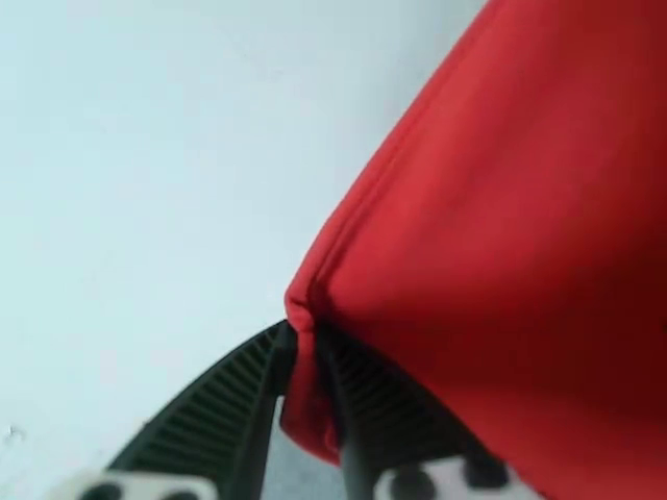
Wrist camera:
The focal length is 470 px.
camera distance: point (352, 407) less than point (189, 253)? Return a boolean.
true
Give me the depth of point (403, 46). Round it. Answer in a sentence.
From where the picture was taken, point (403, 46) is about 32 cm away.
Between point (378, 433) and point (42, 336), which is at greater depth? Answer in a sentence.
Between point (378, 433) and point (42, 336), the more distant from the lens is point (42, 336).
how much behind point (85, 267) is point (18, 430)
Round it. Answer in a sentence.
The offset in depth of point (18, 430) relative to point (85, 267) is 6 cm.
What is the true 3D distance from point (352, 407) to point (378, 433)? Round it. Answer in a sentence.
A string stretched from point (352, 407) to point (378, 433) would measure 1 cm.
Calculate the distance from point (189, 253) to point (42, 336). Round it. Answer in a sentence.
Point (42, 336) lies at a distance from point (189, 253) of about 12 cm.
